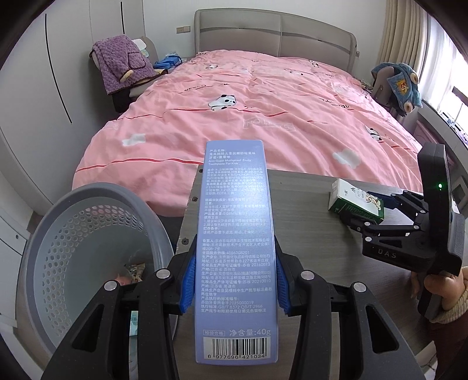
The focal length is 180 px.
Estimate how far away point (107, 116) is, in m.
1.157
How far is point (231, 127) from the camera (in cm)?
44.5
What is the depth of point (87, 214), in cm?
21.4
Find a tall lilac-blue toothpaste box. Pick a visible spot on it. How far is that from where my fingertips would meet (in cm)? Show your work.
Where the fingertips would meet: at (234, 247), depth ≈ 13.1 cm
Tall lilac-blue toothpaste box: at (236, 321), depth ≈ 7.5 cm
Ahead = object depth - fingertip depth = 7.5 - 13.1 = -5.6 cm
Right of the fingertips ≈ 0.1 cm
Down from the fingertips ≈ 2.5 cm
Distance = √(ahead² + right² + down²) = √((-5.6)² + 0.1² + 2.5²) = 6.1 cm
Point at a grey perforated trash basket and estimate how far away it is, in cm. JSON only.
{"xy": [99, 226], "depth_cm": 24.2}
